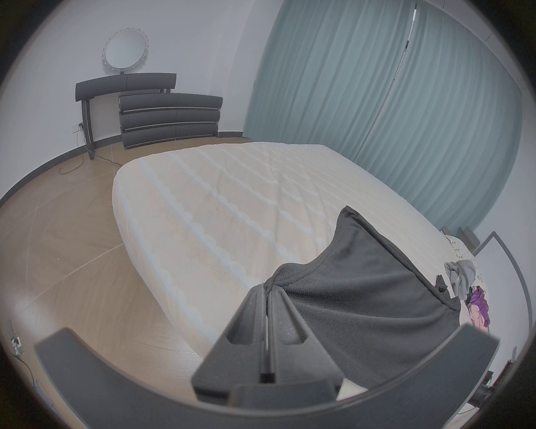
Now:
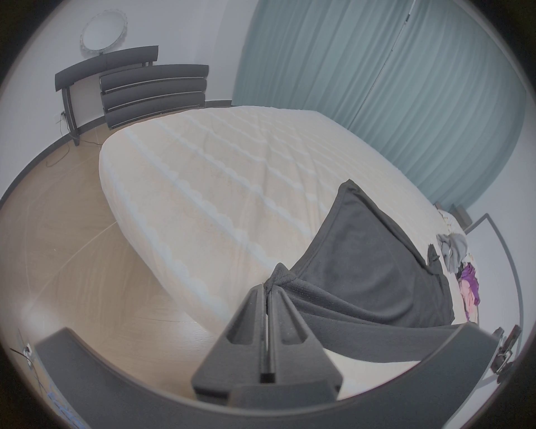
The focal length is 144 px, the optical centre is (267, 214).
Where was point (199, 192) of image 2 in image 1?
[213, 238]
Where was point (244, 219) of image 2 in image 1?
[256, 268]
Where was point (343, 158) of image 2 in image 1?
[350, 195]
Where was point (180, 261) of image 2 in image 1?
[194, 306]
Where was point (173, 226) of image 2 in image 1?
[187, 271]
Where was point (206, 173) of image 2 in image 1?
[220, 217]
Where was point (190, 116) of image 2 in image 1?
[204, 152]
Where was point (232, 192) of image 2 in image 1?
[245, 238]
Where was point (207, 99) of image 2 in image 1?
[219, 129]
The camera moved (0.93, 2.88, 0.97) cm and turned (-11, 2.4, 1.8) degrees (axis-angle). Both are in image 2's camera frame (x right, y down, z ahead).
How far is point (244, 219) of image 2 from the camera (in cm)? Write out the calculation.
Match in image 1: (256, 268)
Lens distortion: small
Corrected for the turn = (256, 268) rotated by (11, -2.4, -1.8) degrees = (252, 239)
Shift in y = 239 - 219 = 20 px
Pixels from centre = 239 - 214 = 25 px
Depth = (focal length · move down - pixels from centre · move ahead) / shift = (144 · 2.88 - 25 · 0.97) / 20 = (414.72 - 24.25) / 20 = 390.47 / 20 = 19.5 cm
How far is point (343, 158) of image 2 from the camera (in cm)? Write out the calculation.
Match in image 1: (350, 195)
Lens distortion: too large to triangulate
Depth ≈ 46.4 cm
